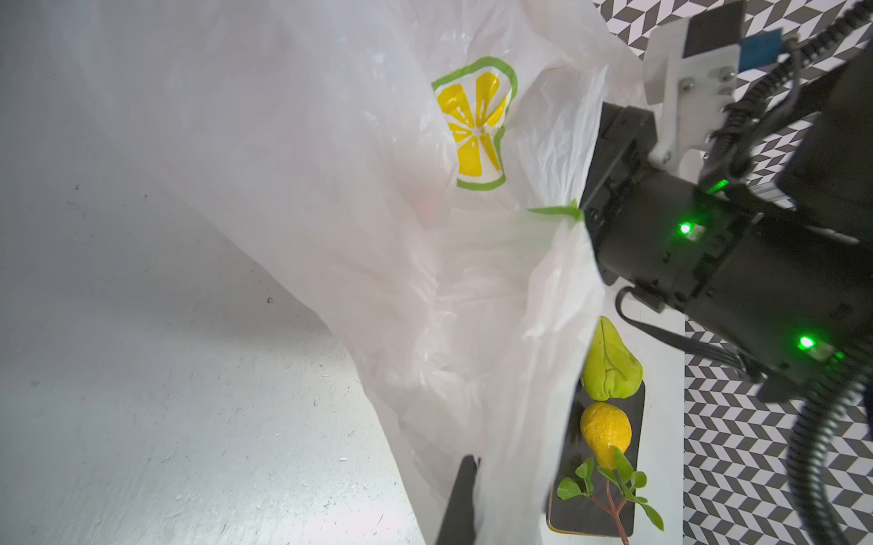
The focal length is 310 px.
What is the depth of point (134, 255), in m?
0.153
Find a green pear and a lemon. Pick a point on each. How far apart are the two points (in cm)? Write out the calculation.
Green pear: pixel (614, 369), depth ≈ 34.8 cm
Lemon: pixel (604, 424), depth ≈ 34.3 cm
Difference across the image ≈ 5.8 cm
Depth difference = 34.8 - 34.3 = 0.5 cm
Distance = sqrt(difference across the image^2 + depth difference^2) = sqrt(5.8^2 + 0.5^2) = 5.8 cm
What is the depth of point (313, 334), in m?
0.200
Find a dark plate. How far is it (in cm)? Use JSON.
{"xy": [574, 515], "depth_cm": 34.2}
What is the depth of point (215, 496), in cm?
16.4
